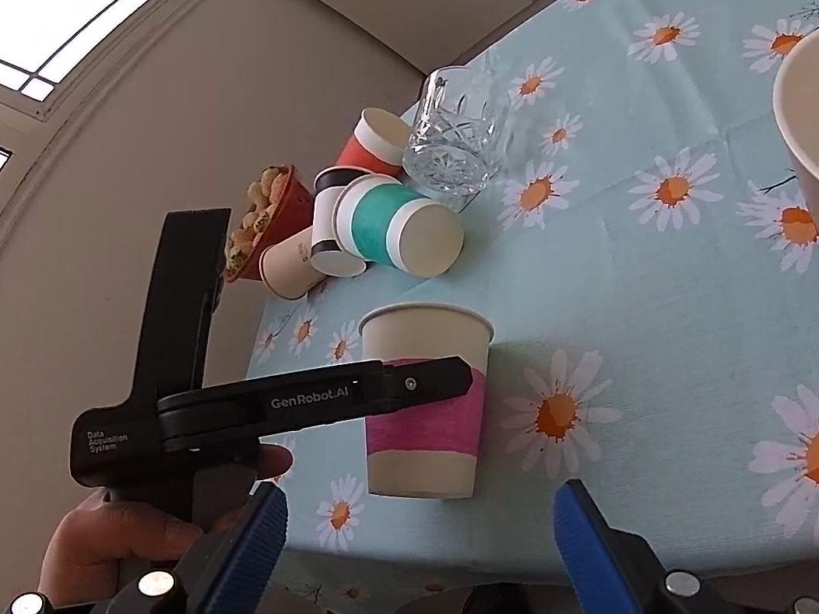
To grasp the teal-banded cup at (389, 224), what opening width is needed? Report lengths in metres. 0.057 metres, roughly.
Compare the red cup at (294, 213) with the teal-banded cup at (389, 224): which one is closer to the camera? The teal-banded cup is nearer.
